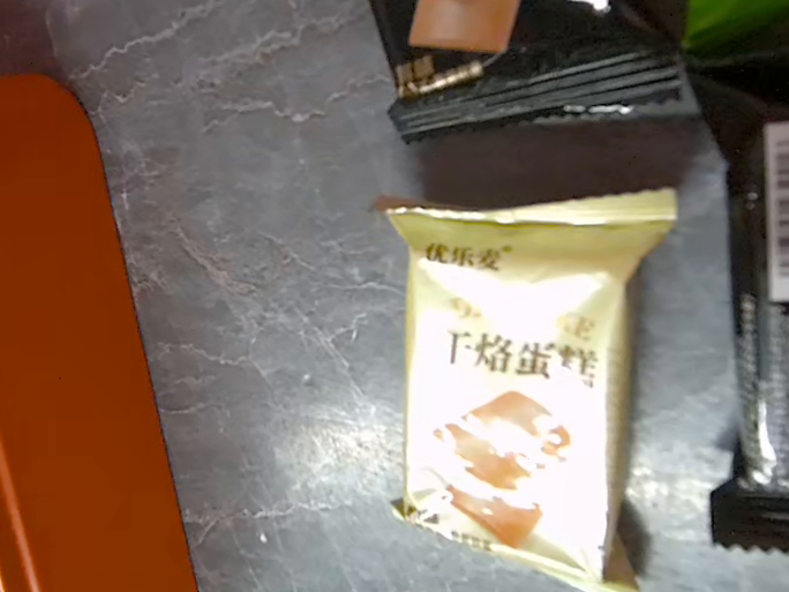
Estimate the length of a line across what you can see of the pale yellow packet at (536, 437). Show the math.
True size ≈ 7.1 cm
Opposite edges: (527, 206), (542, 570)
Size in the image = sqrt((542 - 527)^2 + (570 - 206)^2) = 364 px
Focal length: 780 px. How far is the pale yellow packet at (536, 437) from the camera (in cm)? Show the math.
Depth = focal length * true size / size in the image = 780 * 7.1 / 364 = 15.2 cm
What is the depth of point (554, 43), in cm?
13.5
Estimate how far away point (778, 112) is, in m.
0.12
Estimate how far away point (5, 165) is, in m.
0.19
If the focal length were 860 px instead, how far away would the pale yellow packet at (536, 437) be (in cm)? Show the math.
Depth = focal length * true size / size in the image = 860 * 7.1 / 364 = 16.8 cm
